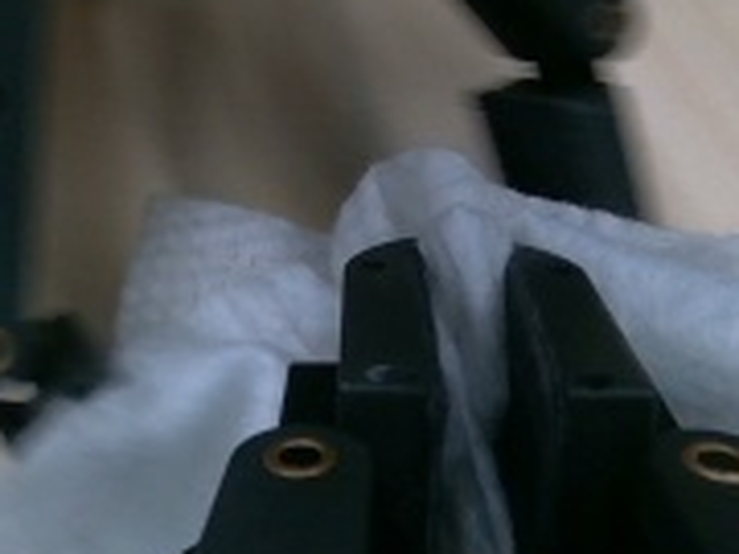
1. How far does the camera sit from pixel x=535, y=400? No need to be exact.
roughly 3 in
2. What's the camera depth reading for pixel x=215, y=137? No need to be exact.
roughly 6 in
3. For this image, determine the depth of pixel x=502, y=240. No need to be exact.
roughly 4 in
4. distance from camera to pixel x=236, y=190? No need to be exact.
roughly 6 in
5. Estimate the camera's range to pixel x=465, y=121. No need to be exact.
roughly 7 in
6. Looking at this photo, what's the depth of pixel x=71, y=215? No need to be exact.
roughly 6 in
